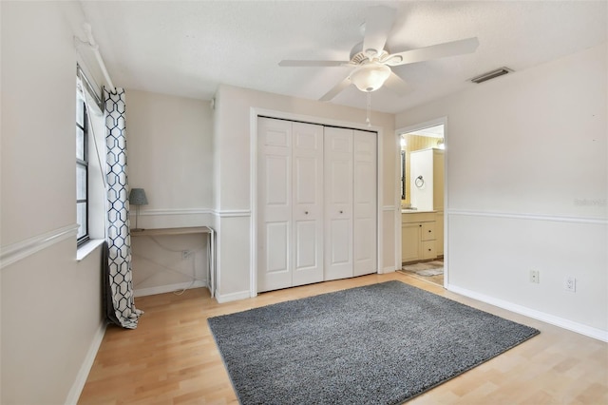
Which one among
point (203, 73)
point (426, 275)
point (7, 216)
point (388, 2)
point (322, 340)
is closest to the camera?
point (7, 216)

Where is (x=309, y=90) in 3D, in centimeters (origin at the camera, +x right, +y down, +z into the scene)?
(6, -128, 316)

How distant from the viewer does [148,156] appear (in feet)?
10.5

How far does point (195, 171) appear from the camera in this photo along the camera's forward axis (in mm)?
3439

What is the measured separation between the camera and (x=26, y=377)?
3.45ft

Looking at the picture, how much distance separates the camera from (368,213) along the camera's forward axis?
4.00 m

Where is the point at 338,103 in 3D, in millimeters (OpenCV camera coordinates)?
(454, -1300, 3625)

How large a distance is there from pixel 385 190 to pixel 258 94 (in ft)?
7.23

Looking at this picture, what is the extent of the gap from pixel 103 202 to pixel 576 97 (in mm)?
4219

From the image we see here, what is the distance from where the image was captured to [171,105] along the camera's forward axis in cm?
330

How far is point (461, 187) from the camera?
3.23 metres

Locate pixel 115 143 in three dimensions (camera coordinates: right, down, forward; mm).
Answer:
(-1724, -543, 2531)

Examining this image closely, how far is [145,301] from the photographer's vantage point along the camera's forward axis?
3.04m

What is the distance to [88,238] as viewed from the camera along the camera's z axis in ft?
8.02

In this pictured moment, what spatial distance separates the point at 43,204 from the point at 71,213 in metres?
0.45

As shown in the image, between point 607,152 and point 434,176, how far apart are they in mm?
2752

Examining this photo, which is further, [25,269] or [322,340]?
[322,340]

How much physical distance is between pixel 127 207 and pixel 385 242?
328 centimetres

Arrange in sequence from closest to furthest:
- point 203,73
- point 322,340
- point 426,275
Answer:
1. point 322,340
2. point 203,73
3. point 426,275

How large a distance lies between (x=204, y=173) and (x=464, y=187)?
10.2 ft

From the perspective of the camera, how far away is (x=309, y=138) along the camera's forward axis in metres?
3.51

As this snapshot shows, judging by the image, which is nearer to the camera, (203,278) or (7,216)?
(7,216)

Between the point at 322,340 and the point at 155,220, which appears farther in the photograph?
the point at 155,220
